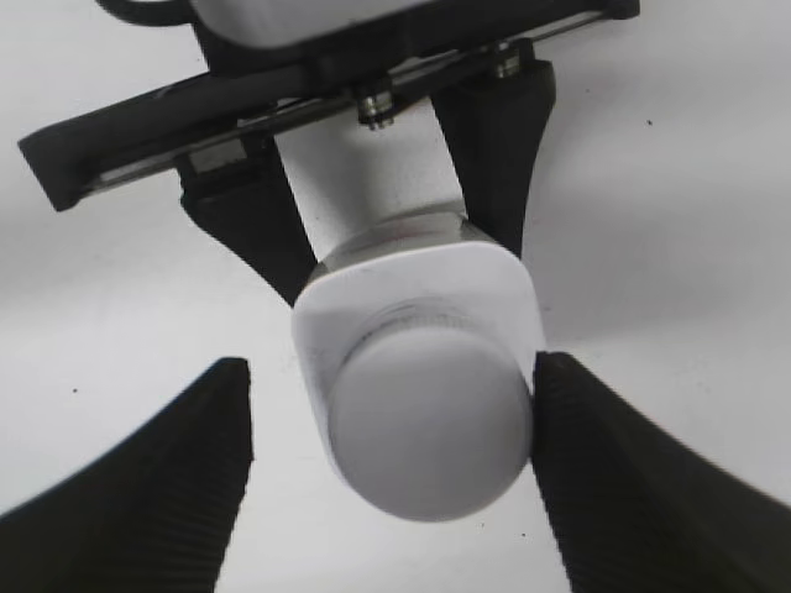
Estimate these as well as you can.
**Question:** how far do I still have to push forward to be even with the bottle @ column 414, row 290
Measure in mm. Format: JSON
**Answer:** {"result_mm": 19}

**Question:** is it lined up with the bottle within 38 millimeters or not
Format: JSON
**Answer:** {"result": true}

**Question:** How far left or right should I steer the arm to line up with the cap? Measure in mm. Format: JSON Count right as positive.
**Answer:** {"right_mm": 6}

